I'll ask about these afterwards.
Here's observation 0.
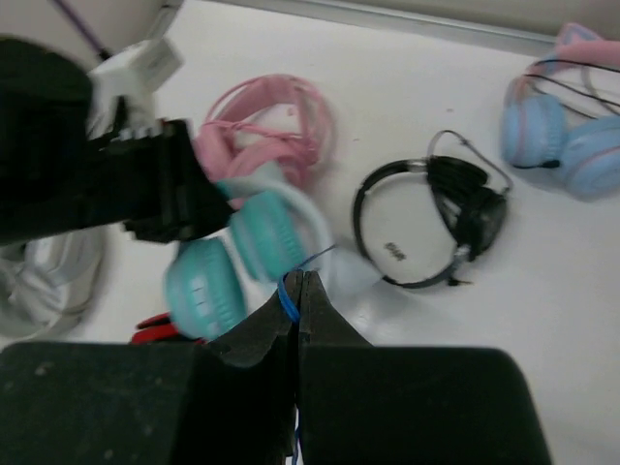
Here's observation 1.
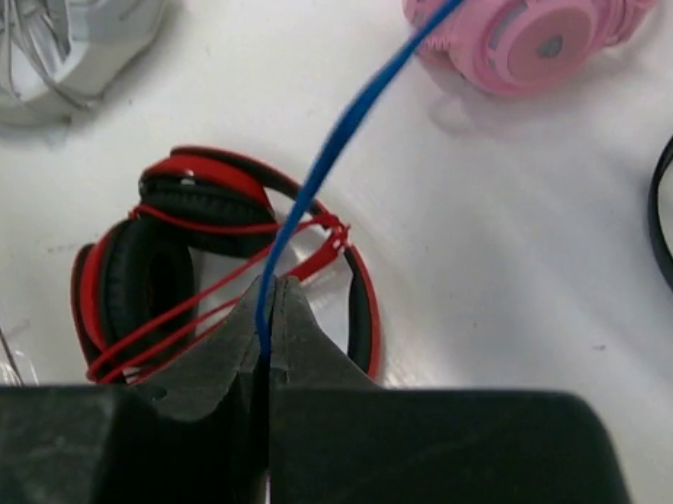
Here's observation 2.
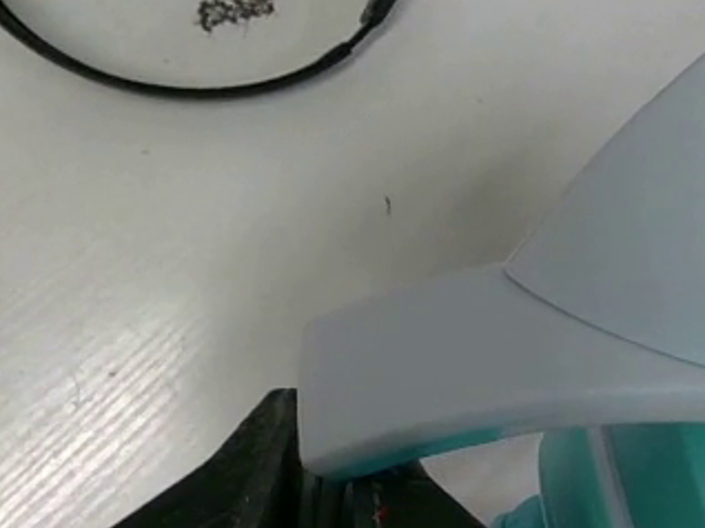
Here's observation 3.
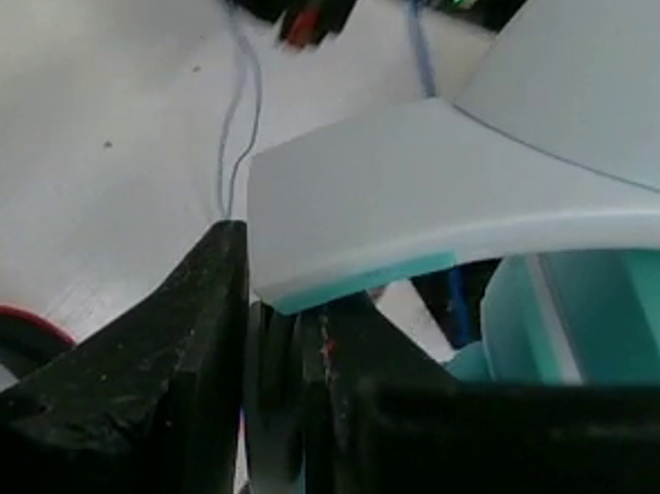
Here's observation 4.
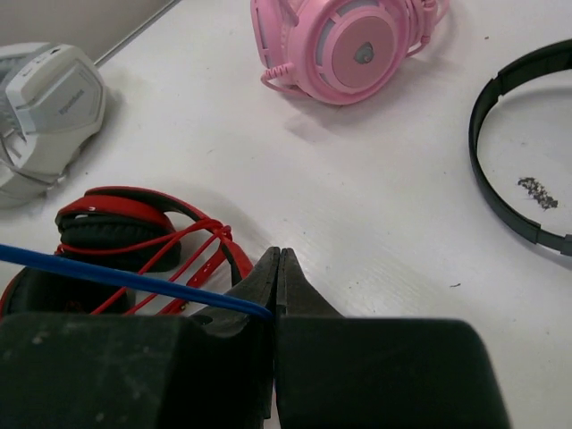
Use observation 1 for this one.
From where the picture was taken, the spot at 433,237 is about 372 millimetres away.
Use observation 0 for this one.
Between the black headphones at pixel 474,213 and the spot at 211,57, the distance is 509 millimetres.
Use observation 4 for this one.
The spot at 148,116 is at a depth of 408 millimetres.
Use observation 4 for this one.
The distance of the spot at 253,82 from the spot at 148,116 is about 131 millimetres.
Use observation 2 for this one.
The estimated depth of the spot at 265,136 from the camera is 313 millimetres.
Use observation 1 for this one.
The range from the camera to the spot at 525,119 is 399 millimetres.
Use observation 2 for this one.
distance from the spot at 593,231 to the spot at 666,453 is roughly 39 millimetres
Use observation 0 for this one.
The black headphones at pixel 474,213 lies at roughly 394 millimetres from the camera.
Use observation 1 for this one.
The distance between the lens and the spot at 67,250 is 404 millimetres.
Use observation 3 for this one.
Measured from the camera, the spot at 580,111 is 108 millimetres away.
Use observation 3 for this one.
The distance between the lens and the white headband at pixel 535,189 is 108 millimetres.
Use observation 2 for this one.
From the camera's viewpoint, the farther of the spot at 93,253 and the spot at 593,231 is the spot at 93,253.
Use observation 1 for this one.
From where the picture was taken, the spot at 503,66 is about 355 millimetres away.
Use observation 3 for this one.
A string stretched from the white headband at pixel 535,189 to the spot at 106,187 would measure 358 millimetres.
